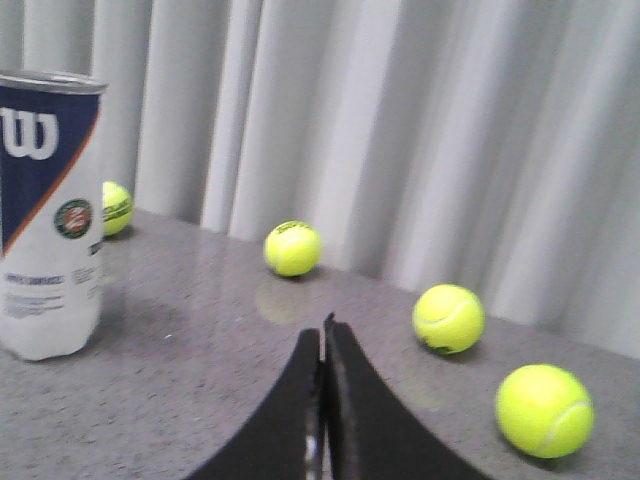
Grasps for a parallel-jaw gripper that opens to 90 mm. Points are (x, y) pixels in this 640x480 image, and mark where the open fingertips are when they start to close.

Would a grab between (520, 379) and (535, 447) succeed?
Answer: Yes

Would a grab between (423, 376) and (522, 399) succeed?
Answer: No

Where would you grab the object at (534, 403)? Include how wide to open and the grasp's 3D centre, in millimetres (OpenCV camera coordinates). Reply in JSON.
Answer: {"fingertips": [[485, 394], [603, 430]], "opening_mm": 86, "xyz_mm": [173, 140, 379]}

